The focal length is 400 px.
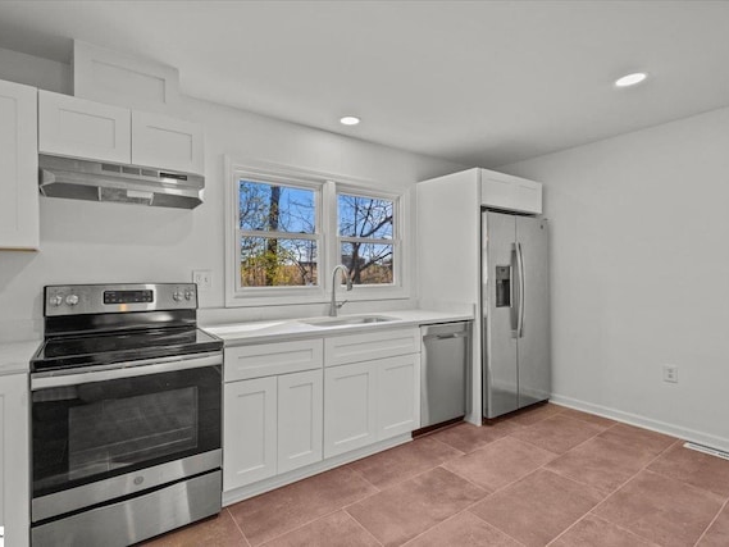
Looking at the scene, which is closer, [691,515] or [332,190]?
[691,515]

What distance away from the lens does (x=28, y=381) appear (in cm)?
155

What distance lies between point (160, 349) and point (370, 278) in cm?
213

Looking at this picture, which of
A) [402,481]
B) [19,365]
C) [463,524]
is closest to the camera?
[19,365]

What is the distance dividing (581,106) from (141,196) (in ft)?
9.57

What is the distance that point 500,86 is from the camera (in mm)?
2540

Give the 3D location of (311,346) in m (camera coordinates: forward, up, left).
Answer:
(2.43, -0.44, 0.32)

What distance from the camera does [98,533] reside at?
5.52 ft

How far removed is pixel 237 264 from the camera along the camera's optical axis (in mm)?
2830

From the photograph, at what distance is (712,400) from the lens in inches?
116

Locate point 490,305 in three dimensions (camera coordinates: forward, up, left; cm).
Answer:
(332, -26, -102)

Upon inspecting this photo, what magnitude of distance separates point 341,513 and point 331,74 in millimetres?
2424

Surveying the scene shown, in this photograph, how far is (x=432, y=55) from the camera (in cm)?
217

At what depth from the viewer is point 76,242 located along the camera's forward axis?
219cm

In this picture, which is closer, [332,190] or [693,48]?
[693,48]

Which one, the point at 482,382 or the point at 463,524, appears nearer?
the point at 463,524

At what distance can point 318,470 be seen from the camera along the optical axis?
2498 mm

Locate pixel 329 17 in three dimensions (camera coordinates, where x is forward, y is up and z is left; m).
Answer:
(1.83, 1.17, 0.16)

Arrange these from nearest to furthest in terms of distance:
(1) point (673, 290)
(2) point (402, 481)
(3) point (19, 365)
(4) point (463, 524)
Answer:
(3) point (19, 365)
(4) point (463, 524)
(2) point (402, 481)
(1) point (673, 290)

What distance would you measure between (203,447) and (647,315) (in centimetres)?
337

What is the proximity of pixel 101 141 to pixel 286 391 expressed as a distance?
164 centimetres

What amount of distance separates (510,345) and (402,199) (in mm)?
1624

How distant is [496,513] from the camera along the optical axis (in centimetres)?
209
